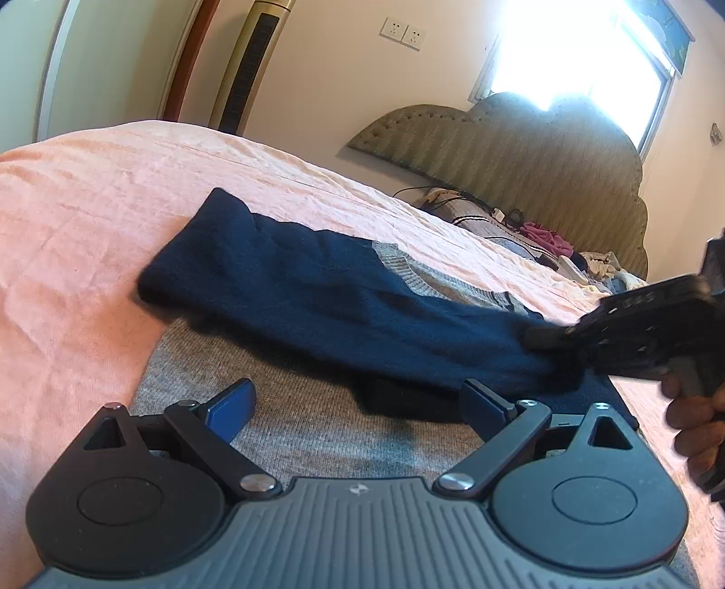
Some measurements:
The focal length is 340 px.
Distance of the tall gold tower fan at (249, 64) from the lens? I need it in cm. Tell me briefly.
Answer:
Approximately 83.5 cm.
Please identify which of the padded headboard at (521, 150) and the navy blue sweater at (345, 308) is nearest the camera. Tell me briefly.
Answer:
The navy blue sweater sits closer.
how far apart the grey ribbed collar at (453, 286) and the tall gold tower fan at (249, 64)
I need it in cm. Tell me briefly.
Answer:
I get 98.8 cm.
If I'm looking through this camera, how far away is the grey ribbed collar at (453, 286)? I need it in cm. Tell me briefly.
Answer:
32.9 cm or so.
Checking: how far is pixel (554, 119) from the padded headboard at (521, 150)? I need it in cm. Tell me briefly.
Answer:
I'd say 23.4 cm.
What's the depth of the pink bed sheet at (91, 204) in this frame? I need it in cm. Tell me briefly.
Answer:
Its depth is about 20.1 cm.
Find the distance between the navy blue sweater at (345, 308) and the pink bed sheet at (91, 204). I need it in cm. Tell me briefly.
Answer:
The distance is about 22.2 cm.
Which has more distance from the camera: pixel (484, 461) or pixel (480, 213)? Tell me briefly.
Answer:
Pixel (480, 213) is farther.
